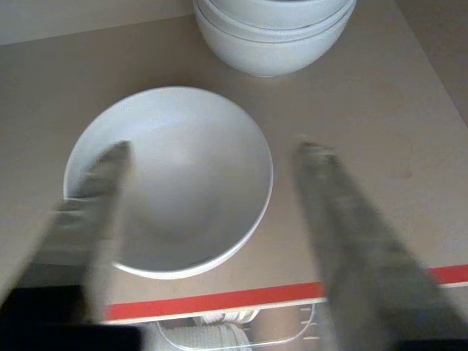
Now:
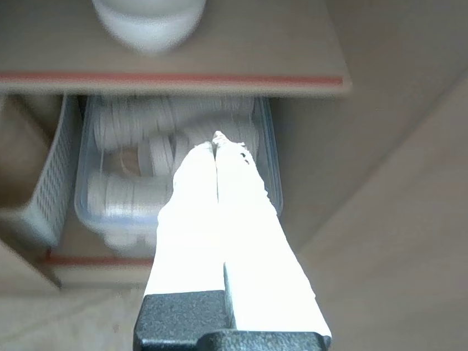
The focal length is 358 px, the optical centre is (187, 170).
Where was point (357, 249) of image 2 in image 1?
out of view
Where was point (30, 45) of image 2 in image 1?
out of view
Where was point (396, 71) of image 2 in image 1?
out of view
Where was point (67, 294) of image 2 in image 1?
out of view
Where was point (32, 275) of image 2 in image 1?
out of view
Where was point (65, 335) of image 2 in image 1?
out of view
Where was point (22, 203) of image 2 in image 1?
out of view
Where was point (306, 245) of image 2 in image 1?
out of view
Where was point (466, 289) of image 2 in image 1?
out of view
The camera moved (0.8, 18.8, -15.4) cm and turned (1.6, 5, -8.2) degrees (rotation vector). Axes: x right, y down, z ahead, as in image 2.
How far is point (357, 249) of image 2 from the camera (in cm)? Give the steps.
In image 1: out of view, so can't triangulate
Depth by eye ≈ 34.8 cm
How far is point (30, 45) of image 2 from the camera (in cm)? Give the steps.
In image 1: out of view, so can't triangulate
Depth by eye ≈ 38.8 cm
